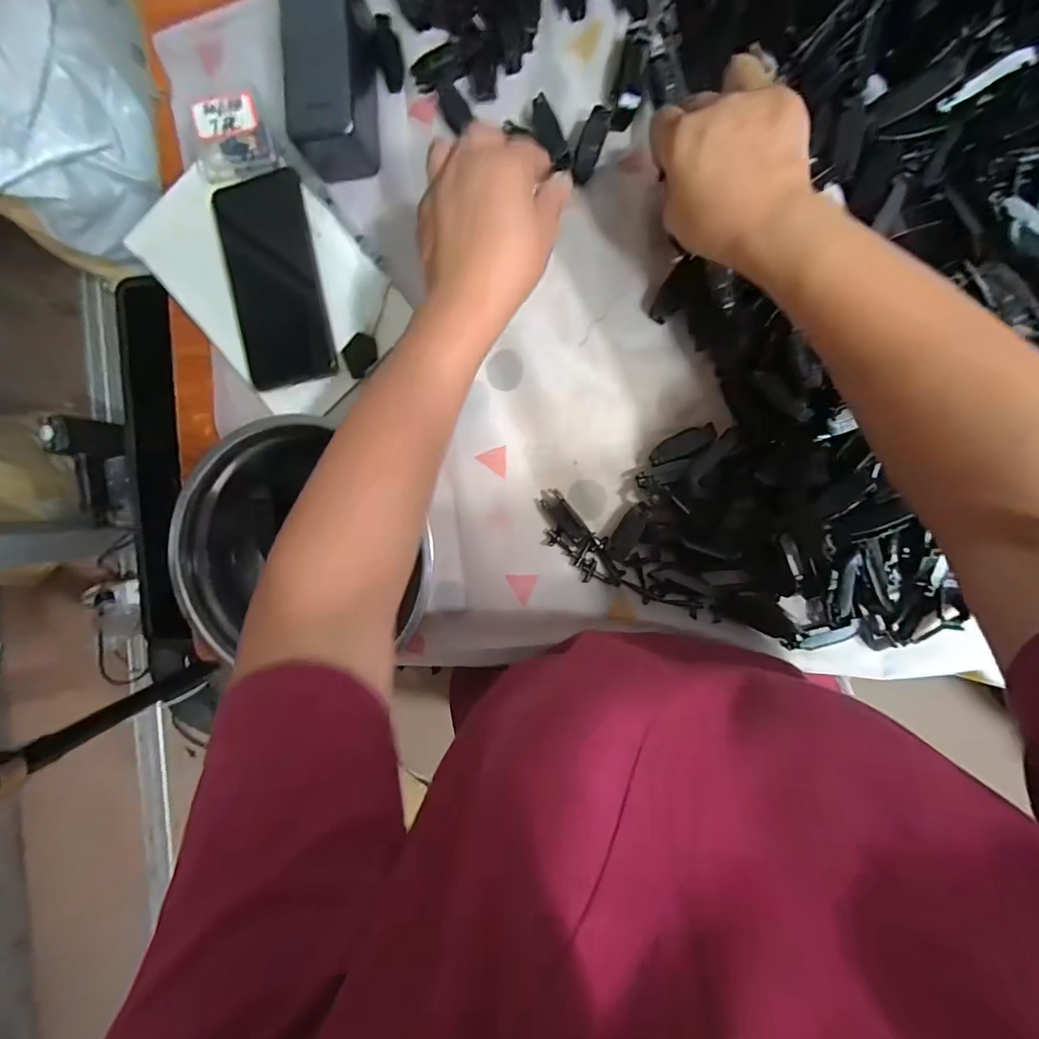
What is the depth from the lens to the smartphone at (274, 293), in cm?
38.7
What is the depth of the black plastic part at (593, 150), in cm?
34.8
